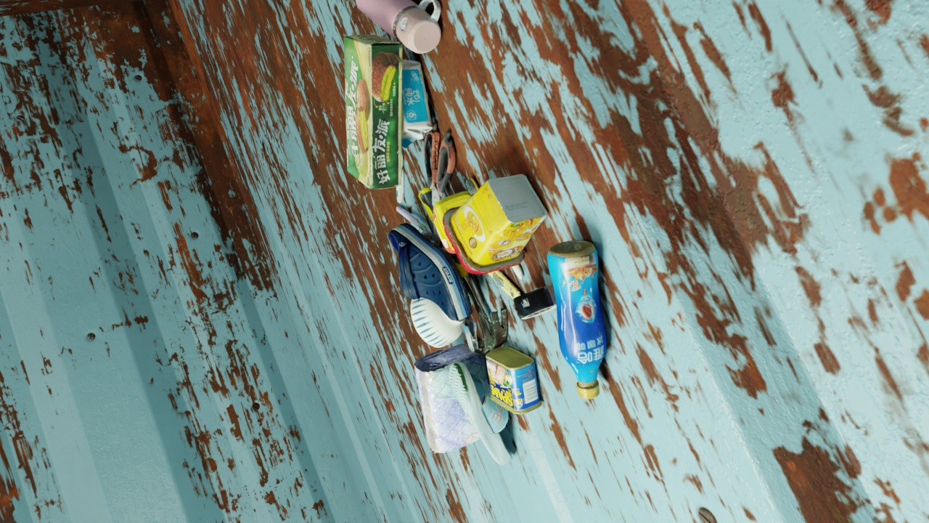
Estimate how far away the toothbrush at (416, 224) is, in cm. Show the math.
Edges: (396, 205), (431, 235)
True size across the view ≈ 9.2 cm
Size in pixels = sqrt((431 - 396)^2 + (235 - 205)^2) = 46 px
Focal length ≈ 670 px
Depth = focal length * true size / size in pixels = 670 * 9.2 / 46 = 134.0 cm
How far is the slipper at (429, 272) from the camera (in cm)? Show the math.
Edges: (404, 223), (462, 321)
True size across the view ≈ 20.3 cm
Size in pixels = sqrt((462 - 404)^2 + (321 - 223)^2) = 114 px
Depth = focal length * true size / size in pixels = 670 * 20.3 / 114 = 119.3 cm
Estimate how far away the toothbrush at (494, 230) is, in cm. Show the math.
Edges: (494, 178), (494, 271)
True size across the view ≈ 14.9 cm
Size in pixels = 271 - 178 = 93 px
Depth = focal length * true size / size in pixels = 670 * 14.9 / 93 = 107.3 cm
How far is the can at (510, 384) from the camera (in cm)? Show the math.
Edges: (513, 348), (513, 413)
True size across the view ≈ 11.0 cm
Size in pixels = 413 - 348 = 65 px
Depth = focal length * true size / size in pixels = 670 * 11.0 / 65 = 113.4 cm
